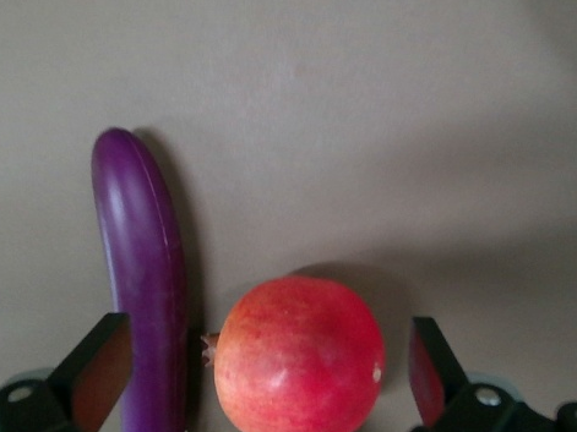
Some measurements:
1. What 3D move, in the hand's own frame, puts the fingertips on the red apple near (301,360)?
right: 10 mm / down: 31 mm / forward: 32 mm
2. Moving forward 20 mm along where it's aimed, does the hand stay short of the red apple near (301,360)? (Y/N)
Y
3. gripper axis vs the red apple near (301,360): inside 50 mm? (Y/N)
Y
